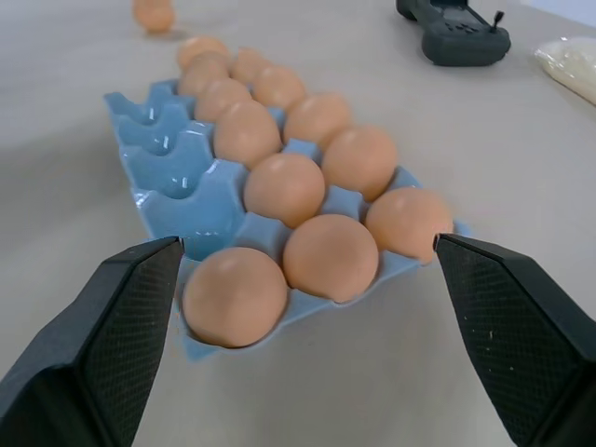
Query: Estimate depth: the surface at (487, 308).
Result: It's about 7.3 centimeters away.
Query: In this picture, how far from the camera is the surface at (509, 419)?
Result: That's 6.6 centimeters.
Query: How far is the surface at (487, 345) to the surface at (493, 291)?
Result: Roughly 1.1 centimeters in a straight line.
Query: Find the distance between the surface at (561, 427) and the camera.
Result: Looks like 5.5 centimeters.
Query: depth from camera for the surface at (487, 345)
Result: Roughly 7.3 centimeters from the viewpoint.
